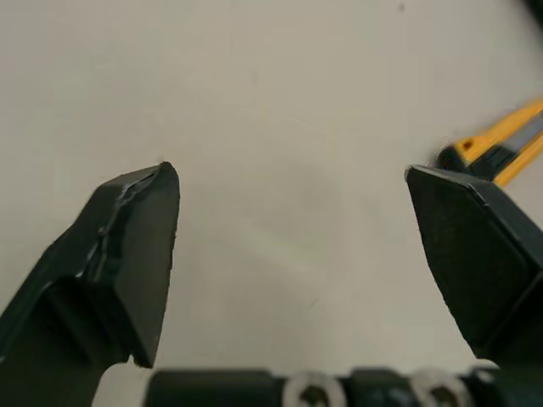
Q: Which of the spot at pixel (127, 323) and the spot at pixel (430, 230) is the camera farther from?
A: spot at pixel (430, 230)
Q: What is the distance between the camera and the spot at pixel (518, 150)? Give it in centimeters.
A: 20.4
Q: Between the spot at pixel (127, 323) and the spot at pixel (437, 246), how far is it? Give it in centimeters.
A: 7.1
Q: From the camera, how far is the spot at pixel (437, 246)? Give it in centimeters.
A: 8.2
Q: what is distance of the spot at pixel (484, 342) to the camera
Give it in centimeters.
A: 6.5
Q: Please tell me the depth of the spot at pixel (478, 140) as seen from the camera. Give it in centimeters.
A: 20.3
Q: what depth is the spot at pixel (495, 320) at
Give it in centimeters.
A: 6.2
